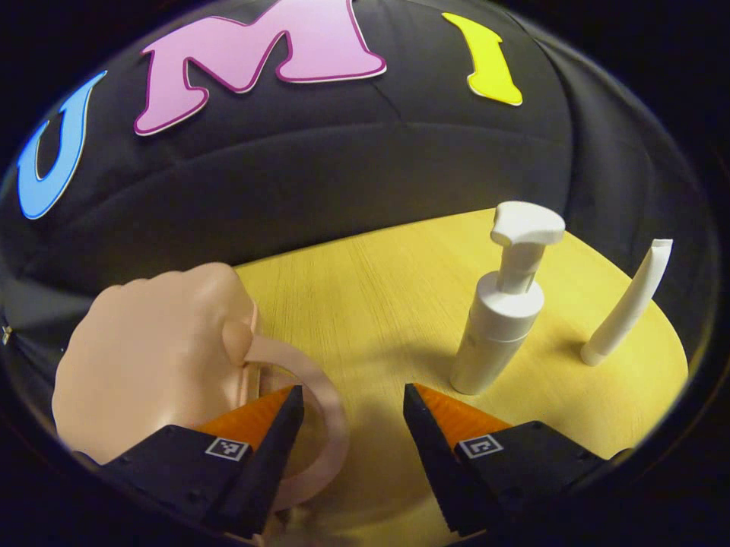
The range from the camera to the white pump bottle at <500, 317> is 126 millimetres.
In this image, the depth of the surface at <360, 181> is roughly 374 millimetres.
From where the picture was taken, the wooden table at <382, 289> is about 346 millimetres away.
